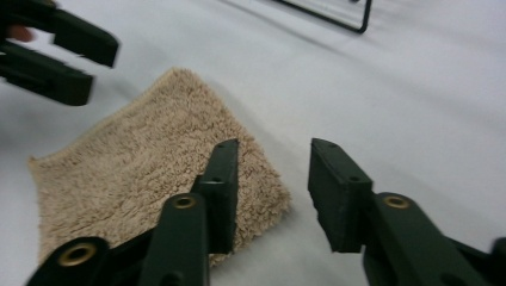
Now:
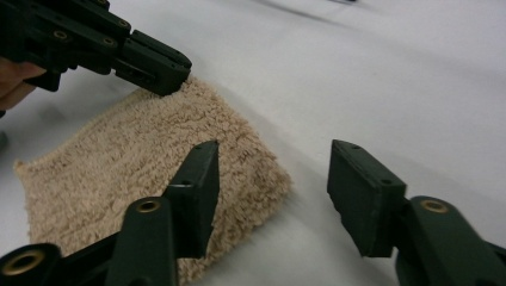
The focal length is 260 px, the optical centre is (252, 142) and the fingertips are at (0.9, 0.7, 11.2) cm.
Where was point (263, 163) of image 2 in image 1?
[267, 180]
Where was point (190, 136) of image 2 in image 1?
[198, 146]
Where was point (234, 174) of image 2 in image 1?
[239, 187]
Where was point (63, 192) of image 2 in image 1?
[74, 189]
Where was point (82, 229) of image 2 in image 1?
[92, 226]
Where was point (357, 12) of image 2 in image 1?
[362, 45]
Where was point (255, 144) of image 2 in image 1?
[261, 161]
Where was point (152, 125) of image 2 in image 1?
[162, 133]
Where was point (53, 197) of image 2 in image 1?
[63, 193]
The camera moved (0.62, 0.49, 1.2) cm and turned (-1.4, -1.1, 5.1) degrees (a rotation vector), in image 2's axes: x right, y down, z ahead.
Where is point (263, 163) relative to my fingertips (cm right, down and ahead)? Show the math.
Match in image 1: (267, 180)
Lens distortion: small
With the camera's turn undone = (267, 180) rotated by (1.4, 1.1, -5.1) degrees = (275, 172)
Shift in x = 275 - 263 = 12 px
Pixels from centre = 275 - 252 = 23 px
Depth = (focal length * move right - pixels from centre * move ahead) / shift = (260 * 0.62 - 23 * 1.2) / 12 = (161.2 - 27.6) / 12 = 133.6 / 12 = 11.1 cm
Right of the camera = (x - centre x) * depth / focal length = (263 - 252) * 11.1 / 260 = 0.5 cm
Down from the camera = (y - centre y) * depth / focal length = (163 - 142) * 11.1 / 260 = 0.9 cm
Offset = (right, down, depth) - fingertips = (0.5, 0.9, 11.1) - (0.9, 0.7, 11.2) = (-0.4, 0.2, -0.1) cm
Between the fingers? yes
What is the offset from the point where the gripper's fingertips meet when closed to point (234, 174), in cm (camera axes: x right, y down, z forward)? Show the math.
Match in image 1: (239, 187)
Lens distortion: small
With the camera's turn undone = (239, 187) rotated by (1.4, 1.1, -5.1) degrees = (248, 181)
Shift in x = 248 - 234 = 14 px
Pixels from centre = 248 - 252 = -4 px
Depth = (focal length * move right - pixels from centre * move ahead) / shift = (260 * 0.62 - (-4) * 1.2) / 14 = (161.2 - (-4.8)) / 14 = 166 / 14 = 11.9 cm
Right of the camera = (x - centre x) * depth / focal length = (234 - 252) * 11.9 / 260 = -0.8 cm
Down from the camera = (y - centre y) * depth / focal length = (174 - 142) * 11.9 / 260 = 1.5 cm
Offset = (right, down, depth) - fingertips = (-0.8, 1.5, 11.9) - (0.9, 0.7, 11.2) = (-1.7, 0.8, 0.7) cm
Between the fingers? yes
